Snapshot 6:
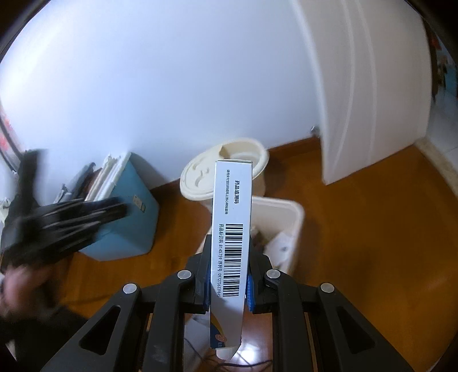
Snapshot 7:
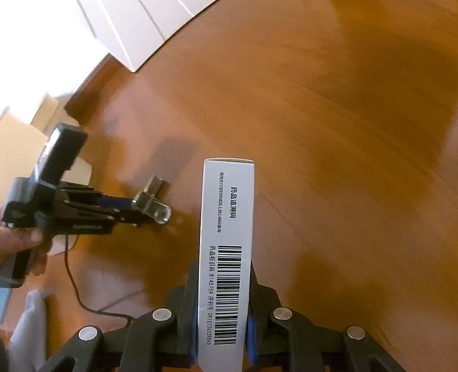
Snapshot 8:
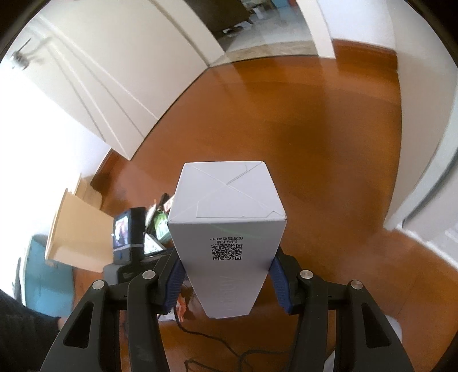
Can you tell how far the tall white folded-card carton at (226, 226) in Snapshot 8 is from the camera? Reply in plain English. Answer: Around 79 mm.
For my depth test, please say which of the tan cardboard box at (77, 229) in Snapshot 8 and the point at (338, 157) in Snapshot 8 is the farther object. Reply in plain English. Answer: I'd go with the tan cardboard box at (77, 229) in Snapshot 8.
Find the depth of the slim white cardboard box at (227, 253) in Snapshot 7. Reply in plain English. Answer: It's roughly 82 mm from the lens.
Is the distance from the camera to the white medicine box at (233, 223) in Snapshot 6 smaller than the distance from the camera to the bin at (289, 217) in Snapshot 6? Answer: yes
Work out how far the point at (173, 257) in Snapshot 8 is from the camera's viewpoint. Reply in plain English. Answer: 95 mm or so.
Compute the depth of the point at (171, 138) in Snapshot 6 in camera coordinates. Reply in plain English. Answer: Maybe 802 mm.
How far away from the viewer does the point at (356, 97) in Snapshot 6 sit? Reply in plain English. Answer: Depth: 411 mm.
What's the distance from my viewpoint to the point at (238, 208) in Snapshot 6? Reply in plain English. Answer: Approximately 82 mm.
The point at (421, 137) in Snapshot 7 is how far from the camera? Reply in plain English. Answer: Somewhere near 167 mm.
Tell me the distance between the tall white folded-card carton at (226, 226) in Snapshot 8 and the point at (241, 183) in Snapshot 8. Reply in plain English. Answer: 31 mm
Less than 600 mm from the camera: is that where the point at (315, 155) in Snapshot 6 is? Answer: no
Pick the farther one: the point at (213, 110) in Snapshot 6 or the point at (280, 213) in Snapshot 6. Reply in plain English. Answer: The farther one is the point at (213, 110) in Snapshot 6.
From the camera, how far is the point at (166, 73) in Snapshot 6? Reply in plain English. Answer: It's 569 mm away.
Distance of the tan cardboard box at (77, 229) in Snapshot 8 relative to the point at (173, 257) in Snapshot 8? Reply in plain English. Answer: My estimate is 563 mm.
